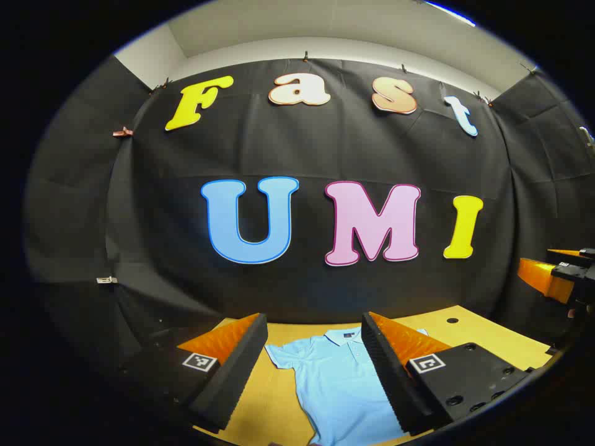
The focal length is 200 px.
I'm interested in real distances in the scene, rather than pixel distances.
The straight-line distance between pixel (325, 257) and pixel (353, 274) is 12.7 centimetres.
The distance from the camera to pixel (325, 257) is 64.3 centimetres.
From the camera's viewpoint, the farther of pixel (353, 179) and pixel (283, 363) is pixel (353, 179).
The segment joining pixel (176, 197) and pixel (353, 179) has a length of 63.1 centimetres.
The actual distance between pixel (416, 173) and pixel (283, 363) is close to 84.0 centimetres.
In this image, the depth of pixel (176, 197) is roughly 63.5 centimetres.
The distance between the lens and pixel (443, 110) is 58.8 centimetres.
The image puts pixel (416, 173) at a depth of 59.7 centimetres.
